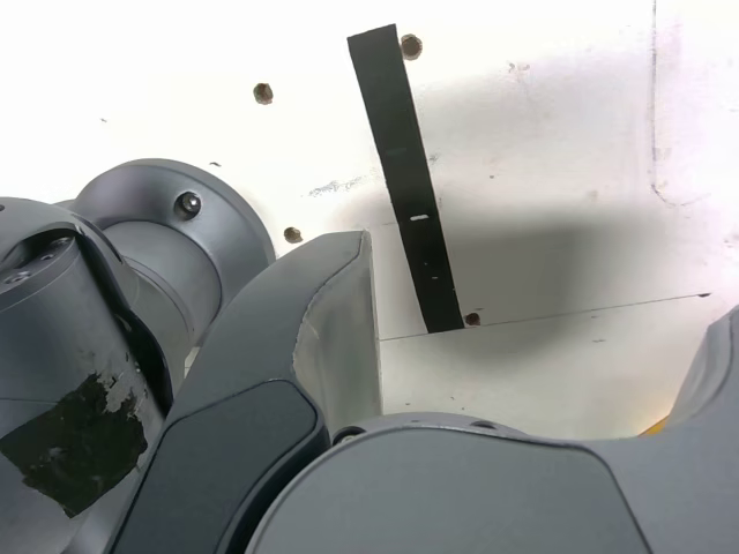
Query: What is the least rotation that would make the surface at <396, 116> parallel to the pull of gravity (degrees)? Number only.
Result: 90
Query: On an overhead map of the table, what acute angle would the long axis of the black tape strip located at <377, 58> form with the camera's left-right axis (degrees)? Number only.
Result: 74
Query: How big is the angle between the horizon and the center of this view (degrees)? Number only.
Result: 58
